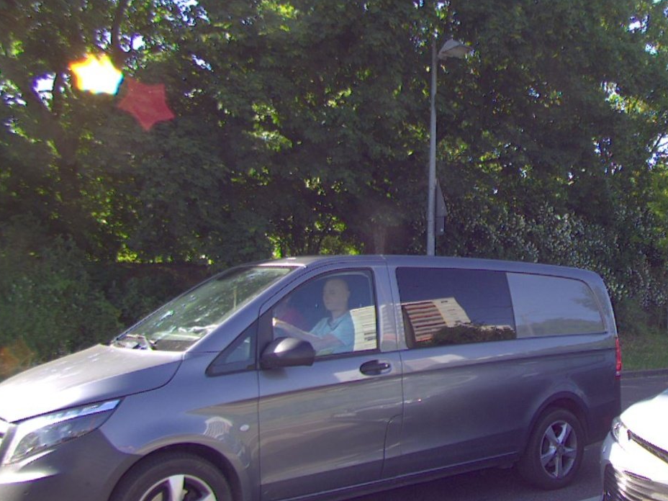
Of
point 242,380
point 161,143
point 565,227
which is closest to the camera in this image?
point 242,380

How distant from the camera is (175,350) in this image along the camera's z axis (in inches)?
171

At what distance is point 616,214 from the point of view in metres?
24.3

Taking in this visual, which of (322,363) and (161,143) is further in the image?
(161,143)

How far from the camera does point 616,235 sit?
77.3ft

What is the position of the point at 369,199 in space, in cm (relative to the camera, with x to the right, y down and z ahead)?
(80, -106, 1561)

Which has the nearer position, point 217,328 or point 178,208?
point 217,328

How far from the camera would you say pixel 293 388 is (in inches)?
176

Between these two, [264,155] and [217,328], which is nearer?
[217,328]

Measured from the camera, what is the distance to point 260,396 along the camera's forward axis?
4340mm

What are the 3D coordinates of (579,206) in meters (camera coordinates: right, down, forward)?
(8.99, -1.59, 25.28)

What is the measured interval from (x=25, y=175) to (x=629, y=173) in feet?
61.8

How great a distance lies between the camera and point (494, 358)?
5.30 m

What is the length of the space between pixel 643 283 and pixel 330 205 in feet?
39.9

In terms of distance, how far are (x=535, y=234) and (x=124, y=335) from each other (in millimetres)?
17157

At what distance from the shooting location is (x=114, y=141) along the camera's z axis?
40.3 ft

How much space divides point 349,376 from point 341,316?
0.65 m

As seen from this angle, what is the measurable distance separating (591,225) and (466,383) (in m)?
18.6

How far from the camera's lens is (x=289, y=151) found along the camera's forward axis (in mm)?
14297

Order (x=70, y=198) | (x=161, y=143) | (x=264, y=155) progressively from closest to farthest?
1. (x=161, y=143)
2. (x=264, y=155)
3. (x=70, y=198)

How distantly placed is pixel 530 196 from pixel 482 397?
17919 mm

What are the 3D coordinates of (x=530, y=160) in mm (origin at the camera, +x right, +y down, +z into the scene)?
(4104, -1829, 14655)

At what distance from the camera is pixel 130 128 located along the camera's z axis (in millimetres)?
12393
